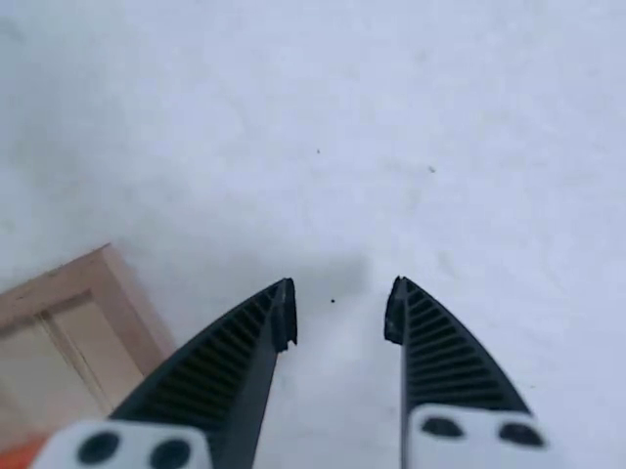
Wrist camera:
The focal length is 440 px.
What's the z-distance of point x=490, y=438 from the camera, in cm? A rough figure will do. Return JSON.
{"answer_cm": 7}
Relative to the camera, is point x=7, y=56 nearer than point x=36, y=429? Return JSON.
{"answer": true}
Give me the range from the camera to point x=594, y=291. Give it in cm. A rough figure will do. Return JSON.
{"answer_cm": 14}
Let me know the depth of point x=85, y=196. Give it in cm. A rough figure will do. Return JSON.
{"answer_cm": 14}
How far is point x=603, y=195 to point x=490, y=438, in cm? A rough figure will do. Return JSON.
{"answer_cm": 9}
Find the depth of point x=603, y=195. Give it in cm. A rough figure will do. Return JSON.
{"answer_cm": 13}
